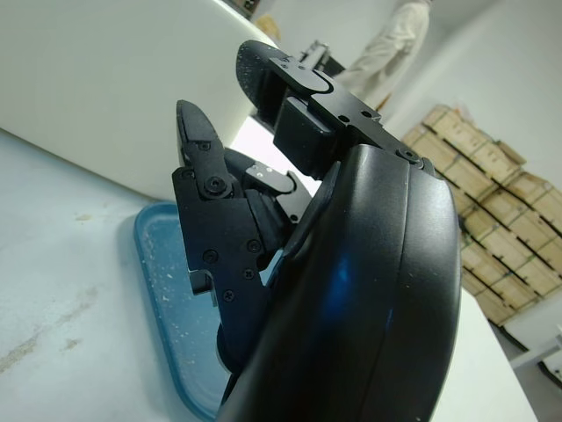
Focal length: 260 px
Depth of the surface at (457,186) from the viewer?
3.062 m from the camera.
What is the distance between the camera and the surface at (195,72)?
0.201 m.
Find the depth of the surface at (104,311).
Its depth is about 0.171 m.
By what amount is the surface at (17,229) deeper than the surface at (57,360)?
The gap is 0.032 m.
